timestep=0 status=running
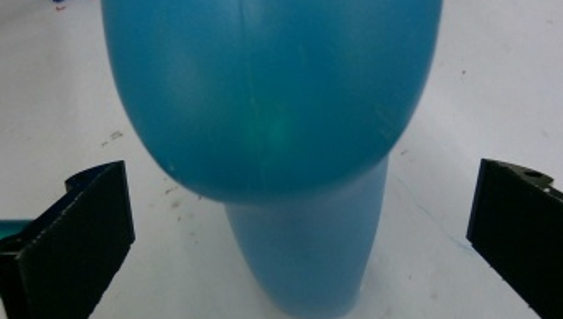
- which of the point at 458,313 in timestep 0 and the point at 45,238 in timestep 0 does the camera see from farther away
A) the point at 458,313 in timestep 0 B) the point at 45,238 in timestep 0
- A
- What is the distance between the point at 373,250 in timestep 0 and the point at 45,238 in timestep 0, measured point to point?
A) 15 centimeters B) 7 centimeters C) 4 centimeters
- A
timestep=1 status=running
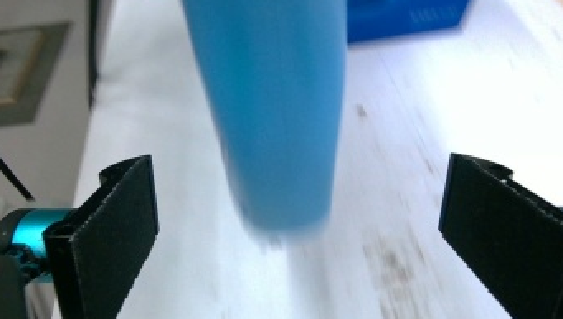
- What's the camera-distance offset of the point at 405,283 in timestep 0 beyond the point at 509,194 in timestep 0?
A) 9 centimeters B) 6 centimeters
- A
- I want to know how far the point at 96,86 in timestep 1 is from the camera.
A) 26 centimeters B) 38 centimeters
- B
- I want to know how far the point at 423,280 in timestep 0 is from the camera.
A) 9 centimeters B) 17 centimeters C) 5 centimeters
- B
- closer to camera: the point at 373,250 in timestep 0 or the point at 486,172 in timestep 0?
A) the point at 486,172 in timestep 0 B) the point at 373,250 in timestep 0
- A
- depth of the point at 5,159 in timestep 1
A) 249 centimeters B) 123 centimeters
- B
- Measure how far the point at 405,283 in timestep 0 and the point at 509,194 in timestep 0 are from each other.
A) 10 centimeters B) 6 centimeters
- A
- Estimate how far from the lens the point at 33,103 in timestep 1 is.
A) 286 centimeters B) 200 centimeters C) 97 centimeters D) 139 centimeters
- D
